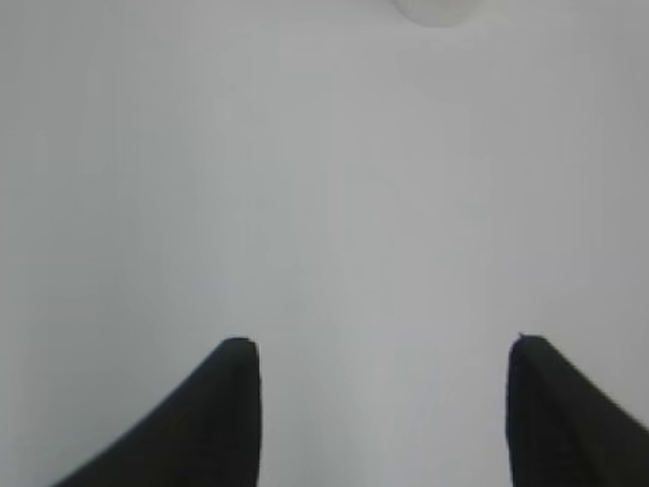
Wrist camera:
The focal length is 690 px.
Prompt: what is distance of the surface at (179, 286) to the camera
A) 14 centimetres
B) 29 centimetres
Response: B) 29 centimetres

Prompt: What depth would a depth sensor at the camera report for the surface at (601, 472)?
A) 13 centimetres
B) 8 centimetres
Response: B) 8 centimetres

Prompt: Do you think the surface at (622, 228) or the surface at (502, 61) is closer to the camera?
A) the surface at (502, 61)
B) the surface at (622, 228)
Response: B) the surface at (622, 228)

